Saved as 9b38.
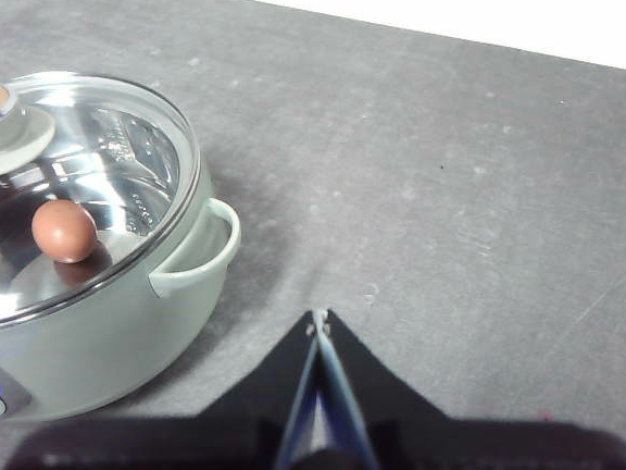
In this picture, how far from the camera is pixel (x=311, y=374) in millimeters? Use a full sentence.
Looking through the camera, pixel (x=311, y=374) is about 107 millimeters away.
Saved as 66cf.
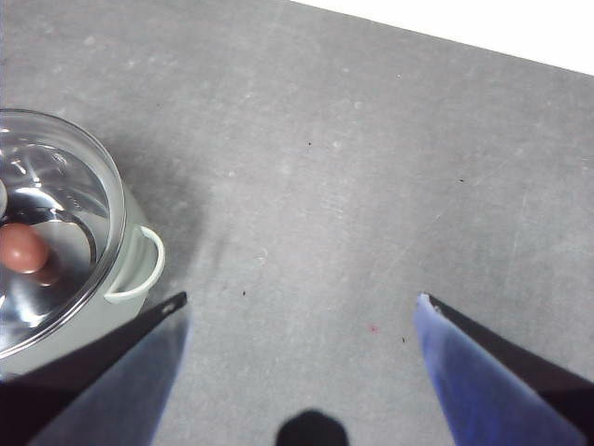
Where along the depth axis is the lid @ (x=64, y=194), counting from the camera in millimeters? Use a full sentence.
The lid @ (x=64, y=194) appears at a camera distance of 472 millimeters.
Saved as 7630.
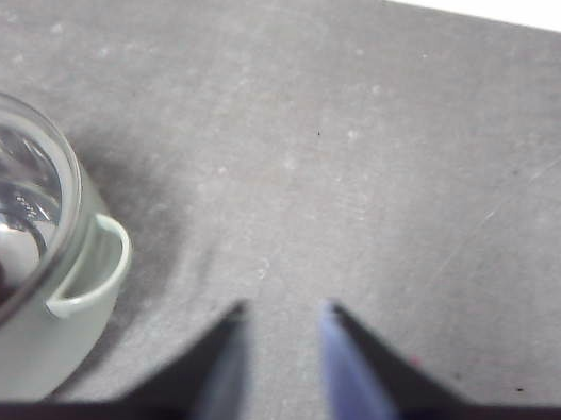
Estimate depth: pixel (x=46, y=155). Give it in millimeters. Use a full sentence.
The estimated depth of pixel (x=46, y=155) from the camera is 372 millimeters.
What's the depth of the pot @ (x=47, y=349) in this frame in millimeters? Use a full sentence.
The depth of the pot @ (x=47, y=349) is 328 millimeters.
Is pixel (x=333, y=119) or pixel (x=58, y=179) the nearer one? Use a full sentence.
Depth-wise, of pixel (x=333, y=119) and pixel (x=58, y=179), the nearer is pixel (x=58, y=179).
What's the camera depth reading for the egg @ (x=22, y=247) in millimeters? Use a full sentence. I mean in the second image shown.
From the lens, the egg @ (x=22, y=247) is about 407 millimeters away.
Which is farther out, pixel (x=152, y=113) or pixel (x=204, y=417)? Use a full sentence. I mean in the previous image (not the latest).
Of the two, pixel (x=152, y=113) and pixel (x=204, y=417), the farther is pixel (x=152, y=113).
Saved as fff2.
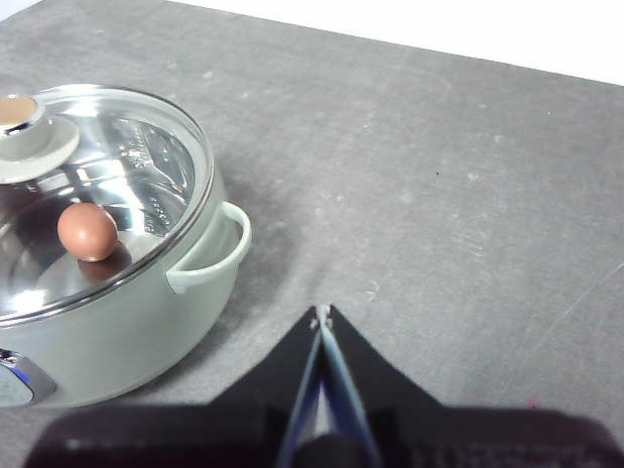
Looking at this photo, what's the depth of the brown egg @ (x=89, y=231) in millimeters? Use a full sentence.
Along the camera's viewing axis, the brown egg @ (x=89, y=231) is 363 millimeters out.
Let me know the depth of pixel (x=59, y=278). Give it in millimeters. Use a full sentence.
The camera is separated from pixel (x=59, y=278) by 406 millimeters.
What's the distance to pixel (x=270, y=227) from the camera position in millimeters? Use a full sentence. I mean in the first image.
In camera coordinates, pixel (x=270, y=227) has a depth of 479 millimeters.
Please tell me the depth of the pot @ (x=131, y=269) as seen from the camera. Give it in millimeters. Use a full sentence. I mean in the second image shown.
The depth of the pot @ (x=131, y=269) is 388 millimeters.
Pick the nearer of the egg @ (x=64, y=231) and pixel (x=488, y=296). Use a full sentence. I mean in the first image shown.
For the egg @ (x=64, y=231) versus pixel (x=488, y=296), closer to the camera is the egg @ (x=64, y=231).
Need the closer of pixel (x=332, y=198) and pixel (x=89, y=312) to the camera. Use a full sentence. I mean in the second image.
From the camera's viewpoint, the closer of pixel (x=332, y=198) and pixel (x=89, y=312) is pixel (x=89, y=312).
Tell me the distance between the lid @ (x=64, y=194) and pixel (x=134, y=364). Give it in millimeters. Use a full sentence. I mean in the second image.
Measured in 3D, the distance from the lid @ (x=64, y=194) to pixel (x=134, y=364) is 443 millimeters.
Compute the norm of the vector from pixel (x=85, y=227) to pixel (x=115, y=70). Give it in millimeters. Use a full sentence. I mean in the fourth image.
The real-world distance between pixel (x=85, y=227) and pixel (x=115, y=70) is approximately 427 millimeters.
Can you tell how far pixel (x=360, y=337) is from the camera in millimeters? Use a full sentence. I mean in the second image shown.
Relative to the camera, pixel (x=360, y=337) sits at a depth of 490 millimeters.
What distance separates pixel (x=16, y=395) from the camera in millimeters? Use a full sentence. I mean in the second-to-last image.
Pixel (x=16, y=395) has a depth from the camera of 331 millimeters.
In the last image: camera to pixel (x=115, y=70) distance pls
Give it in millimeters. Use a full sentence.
The camera depth at pixel (x=115, y=70) is 693 millimeters.
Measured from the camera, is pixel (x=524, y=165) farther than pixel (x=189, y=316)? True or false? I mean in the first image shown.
True.
